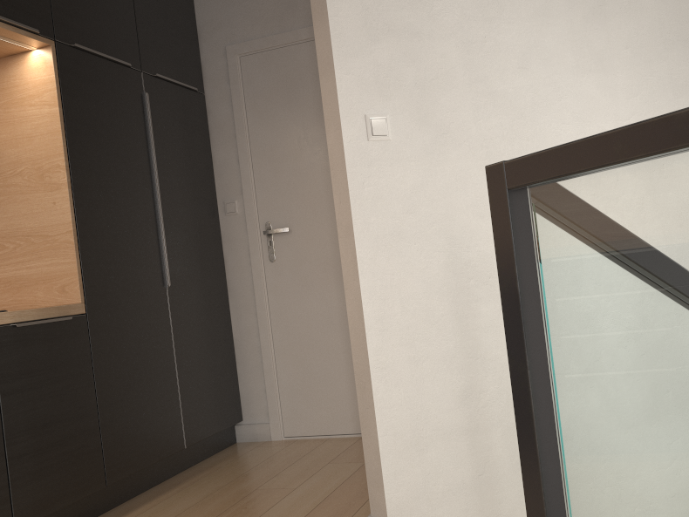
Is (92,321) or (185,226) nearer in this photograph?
(92,321)

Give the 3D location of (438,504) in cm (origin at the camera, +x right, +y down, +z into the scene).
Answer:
(28, 75, 234)

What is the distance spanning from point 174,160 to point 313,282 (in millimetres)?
935

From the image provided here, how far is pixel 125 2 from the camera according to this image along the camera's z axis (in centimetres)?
359

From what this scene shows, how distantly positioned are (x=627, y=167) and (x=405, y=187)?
50.5 inches

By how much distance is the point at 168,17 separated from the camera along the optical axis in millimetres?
3948

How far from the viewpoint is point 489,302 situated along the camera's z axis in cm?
247

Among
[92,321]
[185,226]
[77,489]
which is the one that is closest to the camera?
[77,489]

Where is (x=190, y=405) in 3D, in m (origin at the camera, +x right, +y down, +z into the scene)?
(-0.74, 0.71, 3.70)

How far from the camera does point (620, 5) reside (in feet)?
9.22

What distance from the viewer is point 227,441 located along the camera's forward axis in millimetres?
4090

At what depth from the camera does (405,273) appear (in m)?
2.35

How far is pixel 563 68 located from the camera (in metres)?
2.67

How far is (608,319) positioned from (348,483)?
2.14 m

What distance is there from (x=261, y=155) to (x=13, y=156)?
1338 millimetres

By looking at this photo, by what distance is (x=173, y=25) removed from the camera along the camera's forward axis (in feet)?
13.1

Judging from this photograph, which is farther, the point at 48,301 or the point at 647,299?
the point at 48,301

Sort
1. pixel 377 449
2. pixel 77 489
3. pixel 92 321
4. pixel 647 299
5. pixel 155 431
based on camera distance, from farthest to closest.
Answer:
pixel 155 431
pixel 92 321
pixel 77 489
pixel 377 449
pixel 647 299

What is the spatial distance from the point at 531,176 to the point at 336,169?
1.14 m

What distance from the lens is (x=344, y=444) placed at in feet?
12.6

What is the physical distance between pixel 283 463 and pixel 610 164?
2.79m

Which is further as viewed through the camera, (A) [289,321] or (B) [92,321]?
(A) [289,321]

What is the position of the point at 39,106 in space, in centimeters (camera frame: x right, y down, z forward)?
(-121, -60, 309)
